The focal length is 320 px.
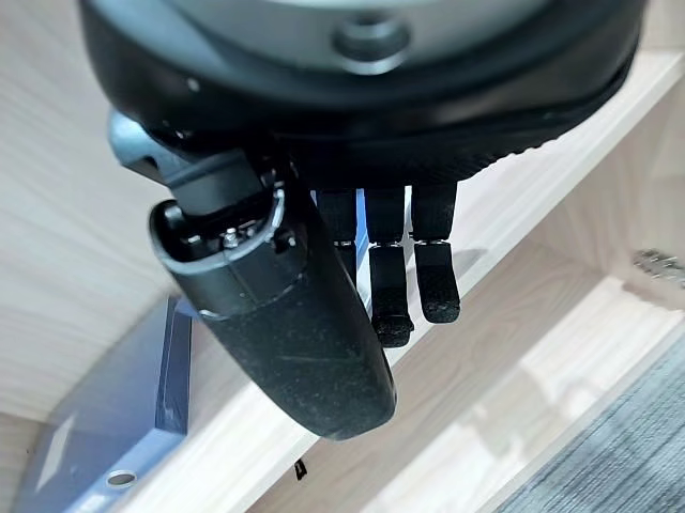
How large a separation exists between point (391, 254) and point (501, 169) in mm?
162

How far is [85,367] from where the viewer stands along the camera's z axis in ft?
1.457

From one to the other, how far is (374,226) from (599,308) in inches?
18.56

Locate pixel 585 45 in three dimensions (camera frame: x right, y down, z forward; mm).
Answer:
(37, -33, 48)

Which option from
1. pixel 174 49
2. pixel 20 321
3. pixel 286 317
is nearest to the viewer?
pixel 174 49

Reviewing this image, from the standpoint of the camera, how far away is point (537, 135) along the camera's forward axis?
66 mm

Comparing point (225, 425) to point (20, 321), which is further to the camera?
point (20, 321)

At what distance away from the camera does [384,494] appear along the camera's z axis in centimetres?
48.0

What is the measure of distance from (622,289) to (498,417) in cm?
25.0

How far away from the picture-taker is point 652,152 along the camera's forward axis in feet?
0.899

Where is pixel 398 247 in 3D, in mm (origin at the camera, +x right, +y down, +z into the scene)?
(27, -9, 153)

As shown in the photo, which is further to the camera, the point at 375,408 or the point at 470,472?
the point at 470,472

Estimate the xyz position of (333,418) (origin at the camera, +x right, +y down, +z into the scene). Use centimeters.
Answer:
(-0.2, 4.0, 8.4)

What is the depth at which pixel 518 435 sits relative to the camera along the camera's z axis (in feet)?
1.423

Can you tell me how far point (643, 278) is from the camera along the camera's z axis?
0.414 m

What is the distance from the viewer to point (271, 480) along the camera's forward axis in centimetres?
22.6

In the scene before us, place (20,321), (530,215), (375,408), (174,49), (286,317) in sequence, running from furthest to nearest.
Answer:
1. (20,321)
2. (530,215)
3. (375,408)
4. (286,317)
5. (174,49)

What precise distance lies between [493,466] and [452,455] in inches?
2.17

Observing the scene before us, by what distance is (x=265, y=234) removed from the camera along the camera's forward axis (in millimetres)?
55

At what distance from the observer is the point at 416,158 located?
3.00 inches

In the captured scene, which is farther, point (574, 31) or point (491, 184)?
point (491, 184)

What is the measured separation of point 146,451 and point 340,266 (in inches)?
12.35

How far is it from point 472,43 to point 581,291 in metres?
0.556
